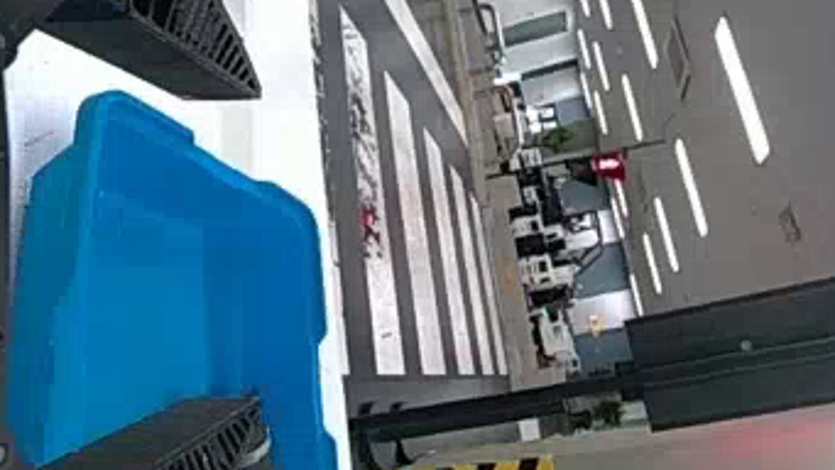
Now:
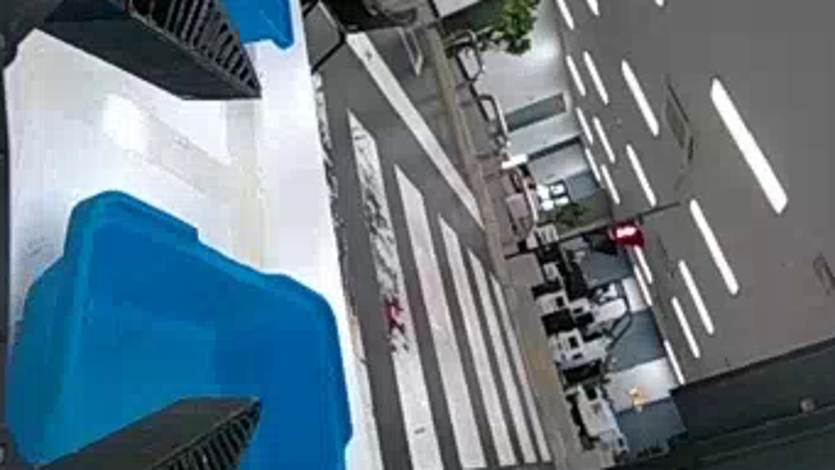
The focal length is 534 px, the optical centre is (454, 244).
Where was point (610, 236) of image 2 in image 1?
[593, 166]
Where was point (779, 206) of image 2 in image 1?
[761, 156]
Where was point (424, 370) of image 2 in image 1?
[396, 279]
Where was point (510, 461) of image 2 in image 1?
[468, 371]
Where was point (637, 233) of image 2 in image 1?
[620, 167]
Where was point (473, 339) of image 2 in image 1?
[446, 253]
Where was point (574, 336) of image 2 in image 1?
[544, 260]
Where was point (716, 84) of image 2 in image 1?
[722, 23]
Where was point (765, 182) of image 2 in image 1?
[751, 129]
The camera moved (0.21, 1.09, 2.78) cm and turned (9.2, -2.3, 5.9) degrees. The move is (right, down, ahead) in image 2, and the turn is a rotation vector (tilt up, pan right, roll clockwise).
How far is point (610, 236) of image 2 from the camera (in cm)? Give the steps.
Same point in image 1: (593, 166)
Lens distortion: small
Corrected for the turn = (593, 166) rotated by (-9.2, 2.3, -5.9) degrees = (610, 237)
Disparity in y = 237 - 236 = 1 px, too small to triangulate
Estimated depth ≈ 698.7 cm
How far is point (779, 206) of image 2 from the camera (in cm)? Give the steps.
Same point in image 1: (761, 156)
Lens distortion: small
Corrected for the turn = (761, 156) rotated by (-9.2, 2.3, -5.9) degrees = (778, 209)
Disparity in y = 209 - 206 = 3 px, too small to triangulate
Estimated depth ≈ 419.8 cm
